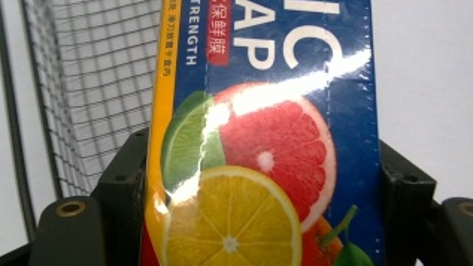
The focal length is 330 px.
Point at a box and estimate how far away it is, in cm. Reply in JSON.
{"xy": [263, 236], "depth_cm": 6.9}
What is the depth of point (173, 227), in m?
0.070
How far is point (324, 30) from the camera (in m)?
0.081
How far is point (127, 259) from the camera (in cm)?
7.5
